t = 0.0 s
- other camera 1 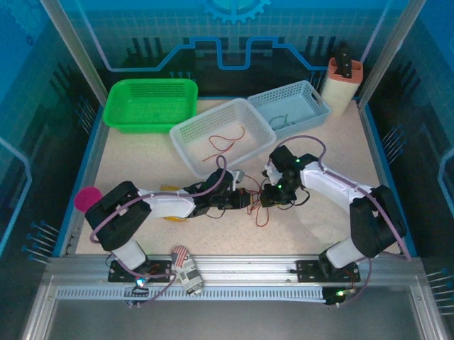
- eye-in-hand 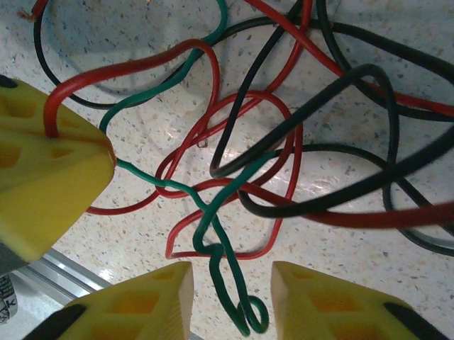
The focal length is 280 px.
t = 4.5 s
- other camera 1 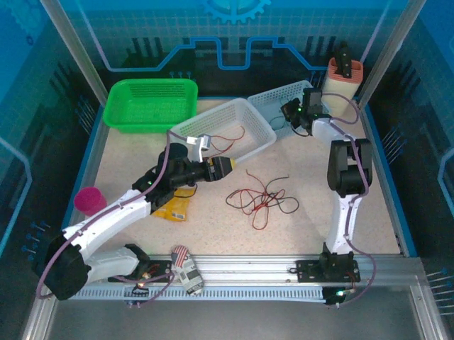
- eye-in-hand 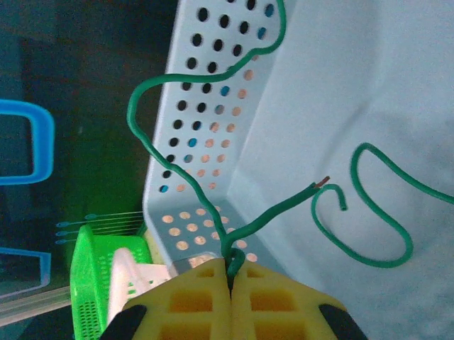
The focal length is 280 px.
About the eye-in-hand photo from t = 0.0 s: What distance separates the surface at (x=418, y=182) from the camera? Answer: approximately 11.5 cm
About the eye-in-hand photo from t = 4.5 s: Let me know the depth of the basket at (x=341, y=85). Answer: approximately 17.0 cm
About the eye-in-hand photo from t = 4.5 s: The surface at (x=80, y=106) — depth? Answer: approximately 26.0 cm
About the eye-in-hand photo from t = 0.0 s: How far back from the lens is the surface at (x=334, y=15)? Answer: approximately 10.4 cm
